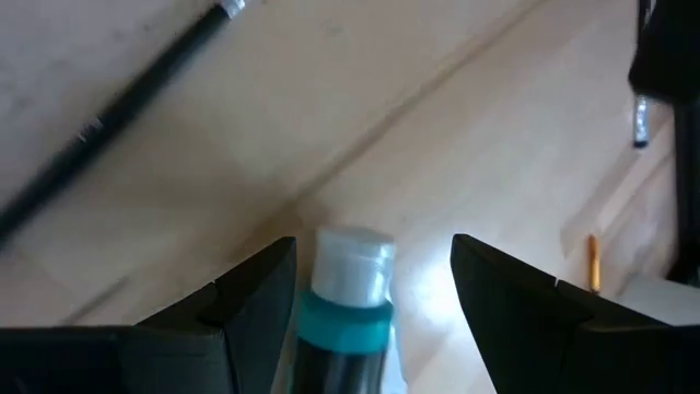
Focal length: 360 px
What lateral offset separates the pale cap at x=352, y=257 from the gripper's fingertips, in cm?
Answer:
0.9 cm to the left
